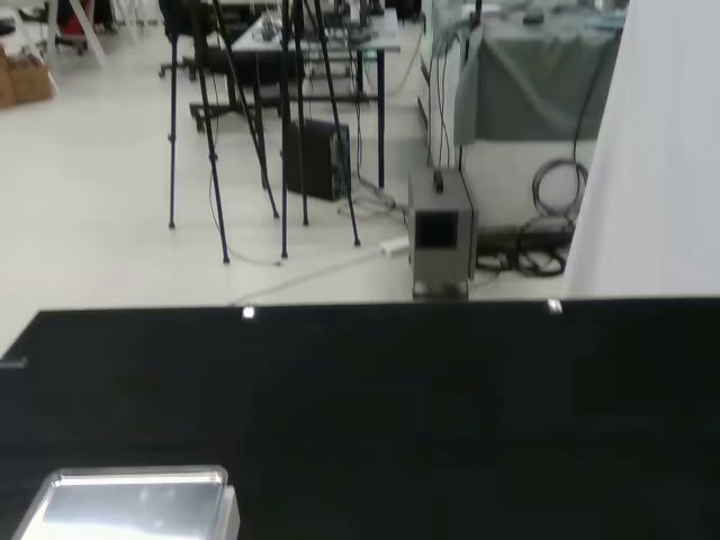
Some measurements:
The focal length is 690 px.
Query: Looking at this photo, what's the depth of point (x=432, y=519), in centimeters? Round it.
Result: Roughly 74cm.
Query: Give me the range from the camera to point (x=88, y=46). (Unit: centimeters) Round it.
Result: Roughly 508cm.
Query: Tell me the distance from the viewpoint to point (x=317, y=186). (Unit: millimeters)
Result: Roughly 3065mm.
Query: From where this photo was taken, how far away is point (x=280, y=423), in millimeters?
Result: Roughly 868mm.
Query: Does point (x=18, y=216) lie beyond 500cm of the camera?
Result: Nope.
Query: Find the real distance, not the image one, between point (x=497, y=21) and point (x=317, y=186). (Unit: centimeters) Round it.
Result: Roughly 108cm.
